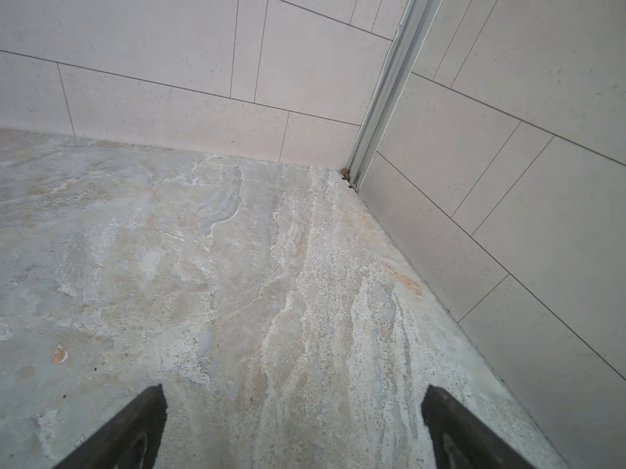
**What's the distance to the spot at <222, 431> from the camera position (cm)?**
15.0

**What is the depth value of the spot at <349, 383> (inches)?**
7.9

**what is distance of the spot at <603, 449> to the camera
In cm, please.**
23.6

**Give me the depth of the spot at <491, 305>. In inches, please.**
12.8

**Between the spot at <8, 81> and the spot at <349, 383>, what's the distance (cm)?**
50.6

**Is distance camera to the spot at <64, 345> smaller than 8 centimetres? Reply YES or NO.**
NO

